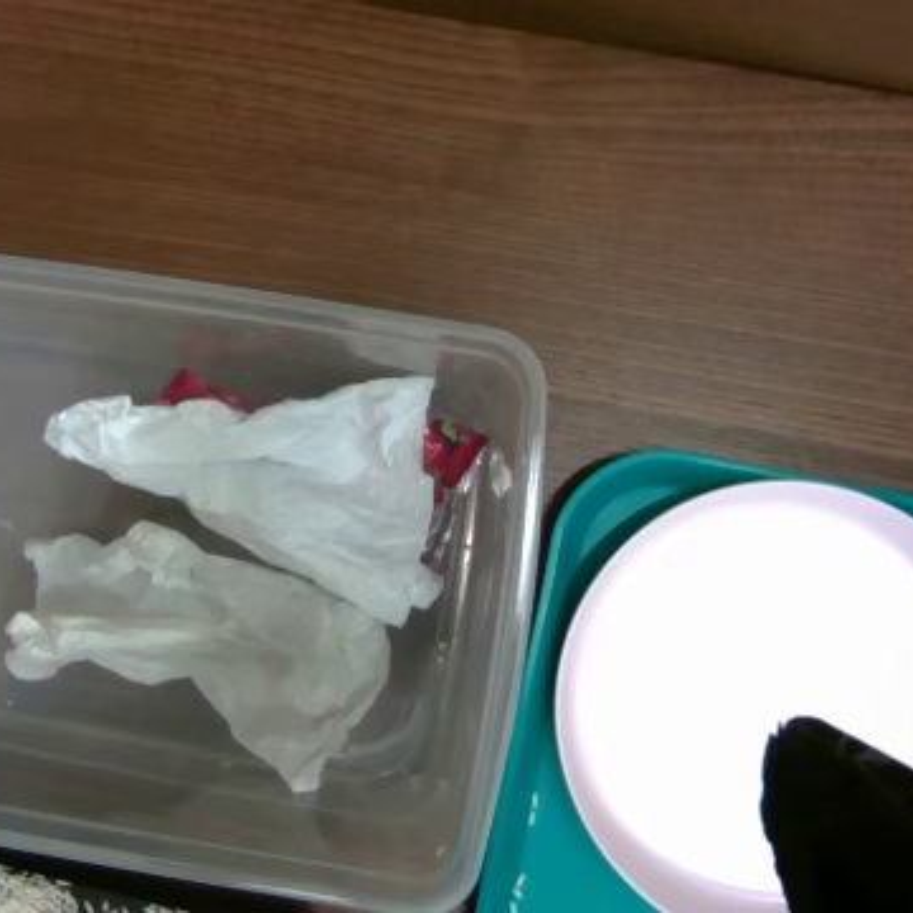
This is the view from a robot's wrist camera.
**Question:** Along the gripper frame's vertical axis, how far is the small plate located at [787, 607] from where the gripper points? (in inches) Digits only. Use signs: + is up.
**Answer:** -5.3

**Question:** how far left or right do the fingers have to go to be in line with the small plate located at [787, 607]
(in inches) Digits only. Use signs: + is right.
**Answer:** +6.8

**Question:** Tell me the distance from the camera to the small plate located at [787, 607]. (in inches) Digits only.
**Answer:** 13.5

